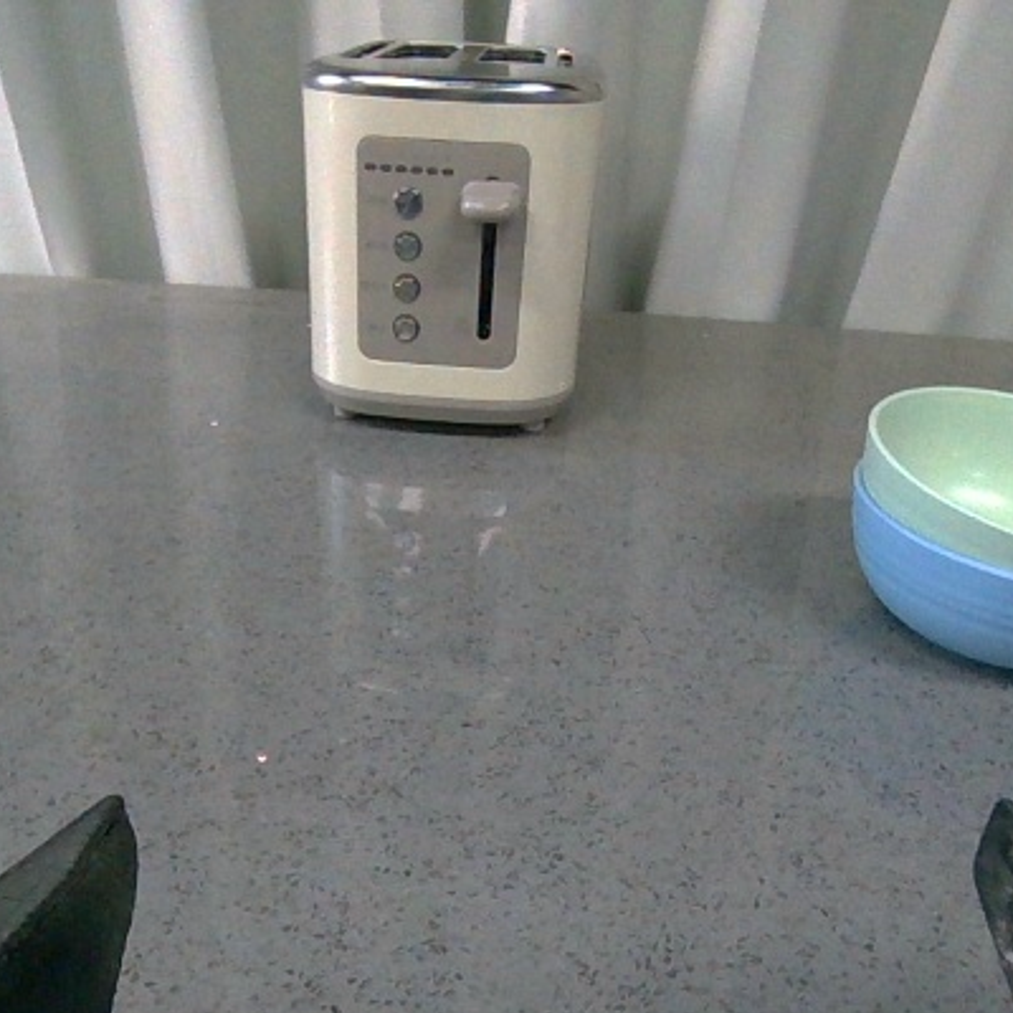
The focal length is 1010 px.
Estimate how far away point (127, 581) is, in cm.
43.2
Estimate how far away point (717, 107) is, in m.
0.71
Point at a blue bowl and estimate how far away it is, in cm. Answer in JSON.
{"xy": [1001, 619], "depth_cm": 36.0}
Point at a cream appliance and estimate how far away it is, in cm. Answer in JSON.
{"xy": [449, 150], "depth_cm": 48.2}
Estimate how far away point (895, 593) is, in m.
0.39
